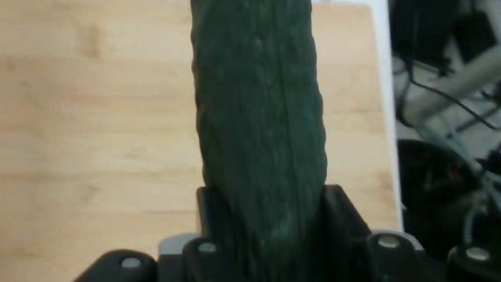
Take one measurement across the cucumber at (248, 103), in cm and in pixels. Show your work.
True size ≈ 3.6 cm
Edges: (196, 108), (320, 98)
Size in the image = √((320 - 196)² + (108 - 98)²) = 124 px
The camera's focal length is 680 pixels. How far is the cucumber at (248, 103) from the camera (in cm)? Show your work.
Distance from the camera = focal length · true size / size in the image = 680 · 3.6 / 124 = 19.7 cm
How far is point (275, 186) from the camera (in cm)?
18.5
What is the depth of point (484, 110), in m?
1.123
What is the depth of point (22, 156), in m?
0.396
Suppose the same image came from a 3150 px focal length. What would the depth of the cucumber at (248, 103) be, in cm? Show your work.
Distance from the camera = focal length · true size / size in the image = 3150 · 3.6 / 124 = 91.5 cm
